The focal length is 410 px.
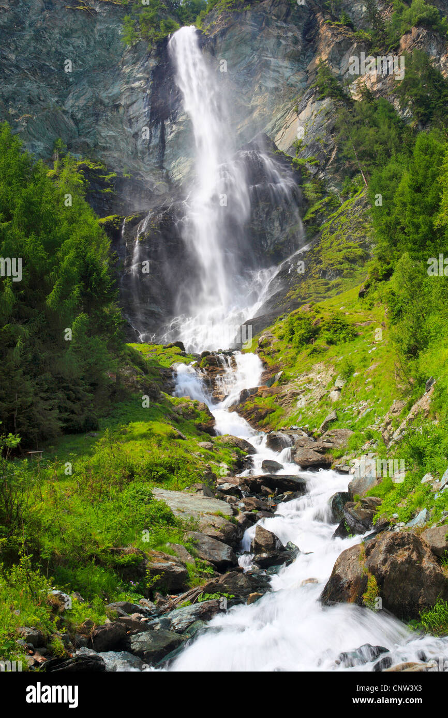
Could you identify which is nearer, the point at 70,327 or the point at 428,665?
the point at 428,665

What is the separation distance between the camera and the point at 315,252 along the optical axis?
52.4 m

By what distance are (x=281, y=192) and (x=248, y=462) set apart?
177 ft

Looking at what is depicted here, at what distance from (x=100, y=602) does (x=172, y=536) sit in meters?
3.17

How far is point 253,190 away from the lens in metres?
64.1

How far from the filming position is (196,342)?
4975 cm

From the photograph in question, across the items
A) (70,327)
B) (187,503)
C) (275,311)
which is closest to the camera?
(187,503)

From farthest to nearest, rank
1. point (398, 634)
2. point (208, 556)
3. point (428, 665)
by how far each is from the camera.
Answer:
1. point (208, 556)
2. point (398, 634)
3. point (428, 665)

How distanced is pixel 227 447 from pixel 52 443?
903 centimetres

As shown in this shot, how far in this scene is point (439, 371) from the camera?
12109 millimetres

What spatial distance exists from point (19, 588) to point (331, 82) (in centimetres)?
8309

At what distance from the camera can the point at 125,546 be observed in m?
9.05

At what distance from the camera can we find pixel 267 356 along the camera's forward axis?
34.7 meters

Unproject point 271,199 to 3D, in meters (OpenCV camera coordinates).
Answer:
(7.26, -24.55, 63.03)

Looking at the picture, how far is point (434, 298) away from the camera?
50.2ft

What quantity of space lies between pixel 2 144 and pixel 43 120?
71.2m

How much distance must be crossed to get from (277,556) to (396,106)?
64509 millimetres

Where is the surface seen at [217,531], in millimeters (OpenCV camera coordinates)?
(-189, 4686, 11133)

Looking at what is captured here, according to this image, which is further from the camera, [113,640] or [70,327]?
[70,327]

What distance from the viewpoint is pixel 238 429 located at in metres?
27.2

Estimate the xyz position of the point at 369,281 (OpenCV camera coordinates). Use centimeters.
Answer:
(1090, -581, 3088)

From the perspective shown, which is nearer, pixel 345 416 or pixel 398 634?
pixel 398 634

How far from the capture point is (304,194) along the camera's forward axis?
63.5 metres
